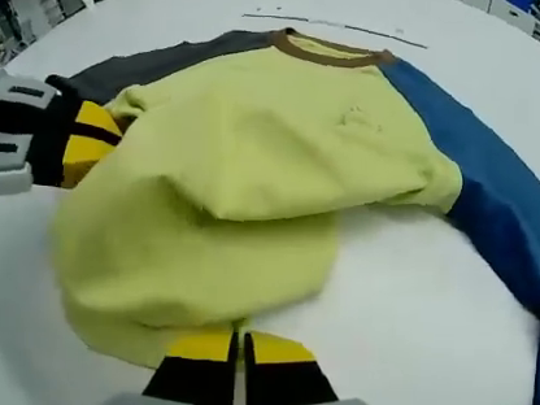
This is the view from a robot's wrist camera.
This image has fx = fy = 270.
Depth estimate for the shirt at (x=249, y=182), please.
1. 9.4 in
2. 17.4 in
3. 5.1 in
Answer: 3
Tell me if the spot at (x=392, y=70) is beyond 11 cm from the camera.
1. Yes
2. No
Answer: 1
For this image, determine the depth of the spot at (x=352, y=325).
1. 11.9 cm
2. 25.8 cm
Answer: 1
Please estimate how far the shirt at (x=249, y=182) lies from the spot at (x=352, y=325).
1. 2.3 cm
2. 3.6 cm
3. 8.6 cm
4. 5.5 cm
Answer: 3
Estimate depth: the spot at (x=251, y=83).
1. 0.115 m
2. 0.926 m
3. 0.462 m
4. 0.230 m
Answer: 4
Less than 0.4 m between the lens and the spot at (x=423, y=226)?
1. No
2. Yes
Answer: 2
